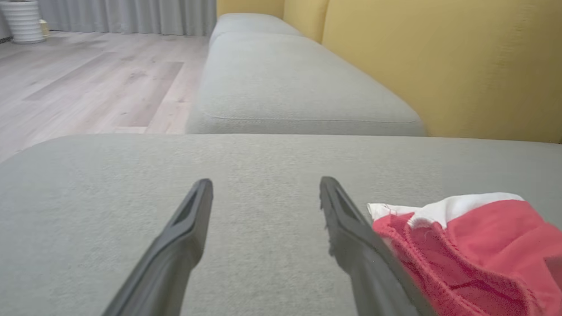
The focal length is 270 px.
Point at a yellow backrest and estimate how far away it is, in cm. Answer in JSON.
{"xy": [464, 45], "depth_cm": 58.2}
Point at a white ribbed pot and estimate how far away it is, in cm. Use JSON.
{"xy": [22, 20], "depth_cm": 246.3}
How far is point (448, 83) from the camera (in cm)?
62.5
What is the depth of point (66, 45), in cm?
252.5
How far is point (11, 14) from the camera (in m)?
2.416
